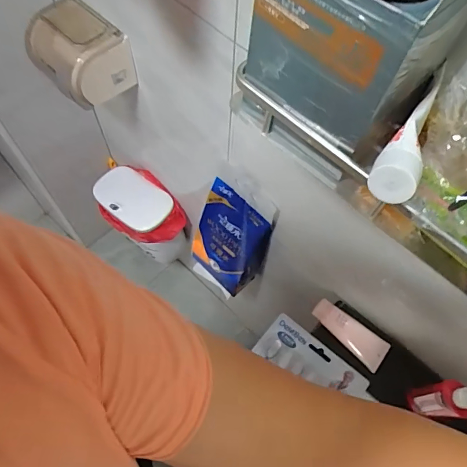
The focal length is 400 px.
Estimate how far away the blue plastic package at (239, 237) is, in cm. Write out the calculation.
Endpoints: (239, 188), (208, 280)
Actual size ≈ 22.6 cm
Apparent size = √((239 − 208)² + (280 − 188)²) = 97 px
Depth = focal length × actual size ÷ apparent size = 400 × 22.6 ÷ 97 = 93.2 cm
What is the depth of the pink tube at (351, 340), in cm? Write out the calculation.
Endpoints: (320, 300), (383, 360)
Actual size ≈ 15.8 cm
Apparent size = √((383 − 320)² + (360 − 300)²) = 87 px
Depth = focal length × actual size ÷ apparent size = 400 × 15.8 ÷ 87 = 72.6 cm
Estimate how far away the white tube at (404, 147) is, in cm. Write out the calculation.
Endpoints: (444, 62), (386, 203)
Actual size ≈ 11.4 cm
Apparent size = √((444 − 386)² + (203 − 62)²) = 152 px
Depth = focal length × actual size ÷ apparent size = 400 × 11.4 ÷ 152 = 30.0 cm
